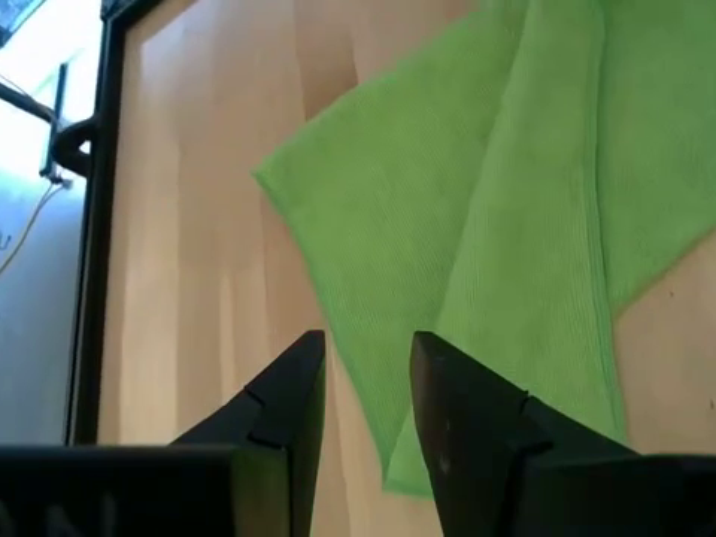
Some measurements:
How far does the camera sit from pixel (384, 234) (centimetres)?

about 30.3 centimetres

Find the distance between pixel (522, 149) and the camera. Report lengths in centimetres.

about 27.2 centimetres

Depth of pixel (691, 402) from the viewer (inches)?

about 8.0 inches

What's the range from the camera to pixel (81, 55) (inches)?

about 110.2 inches

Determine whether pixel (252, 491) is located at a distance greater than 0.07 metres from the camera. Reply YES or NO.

NO

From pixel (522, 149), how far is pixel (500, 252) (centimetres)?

about 6.0 centimetres

